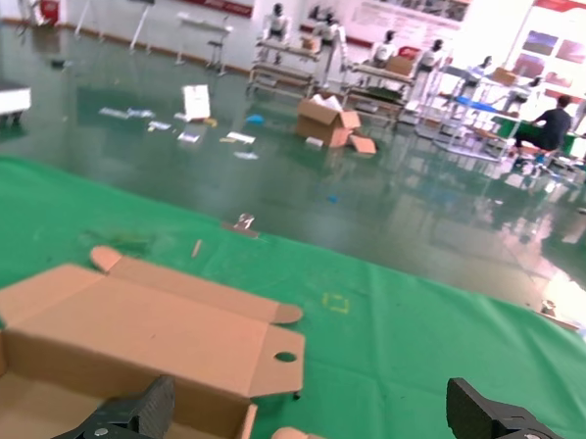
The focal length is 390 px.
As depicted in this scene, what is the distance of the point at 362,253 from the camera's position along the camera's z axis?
2336 mm

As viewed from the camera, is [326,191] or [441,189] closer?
[326,191]

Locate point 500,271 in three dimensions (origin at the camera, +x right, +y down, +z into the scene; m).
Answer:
(1.397, 0.354, 2.590)

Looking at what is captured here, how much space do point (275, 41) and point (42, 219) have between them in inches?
219.90

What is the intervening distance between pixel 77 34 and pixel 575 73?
7553 mm

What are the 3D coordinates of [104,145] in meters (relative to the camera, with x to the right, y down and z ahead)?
(-1.387, -0.544, 2.790)

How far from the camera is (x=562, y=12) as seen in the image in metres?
5.185

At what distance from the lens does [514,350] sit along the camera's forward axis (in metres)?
0.584

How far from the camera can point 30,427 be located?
1.045 feet

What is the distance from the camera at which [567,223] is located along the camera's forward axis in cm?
397.3

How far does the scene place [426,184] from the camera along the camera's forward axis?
3.909 meters

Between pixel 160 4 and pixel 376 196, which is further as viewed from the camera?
pixel 160 4

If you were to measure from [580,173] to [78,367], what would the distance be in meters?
6.738

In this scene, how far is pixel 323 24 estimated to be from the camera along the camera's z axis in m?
5.668

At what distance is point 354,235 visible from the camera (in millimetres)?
2524

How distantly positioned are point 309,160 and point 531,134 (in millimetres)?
3562

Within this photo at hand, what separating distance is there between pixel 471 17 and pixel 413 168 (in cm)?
276.7

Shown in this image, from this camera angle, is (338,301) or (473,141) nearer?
(338,301)

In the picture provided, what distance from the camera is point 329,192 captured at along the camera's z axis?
307.3cm

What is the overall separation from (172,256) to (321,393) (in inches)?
11.92

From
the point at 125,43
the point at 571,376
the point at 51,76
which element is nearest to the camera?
the point at 571,376

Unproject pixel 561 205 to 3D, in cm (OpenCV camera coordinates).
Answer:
(318.6, -16.8, 455.0)

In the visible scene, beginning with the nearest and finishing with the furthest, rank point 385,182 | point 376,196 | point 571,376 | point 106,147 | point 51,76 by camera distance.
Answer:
point 571,376, point 106,147, point 376,196, point 385,182, point 51,76
